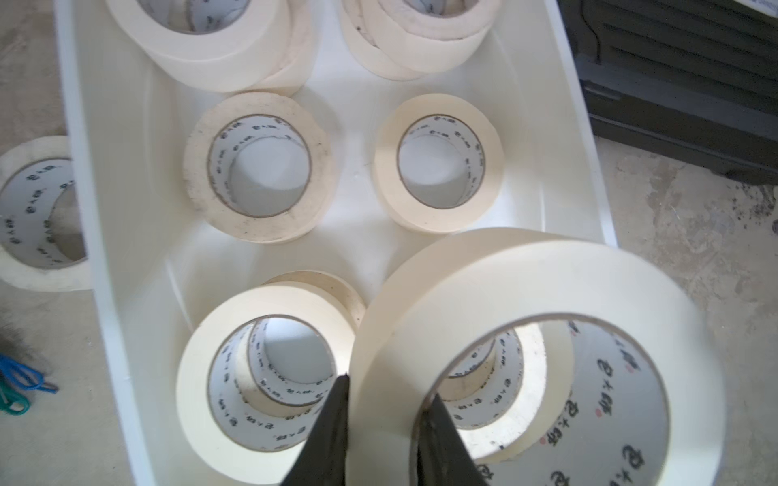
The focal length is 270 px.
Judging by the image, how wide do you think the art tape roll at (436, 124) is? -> 11.5 cm
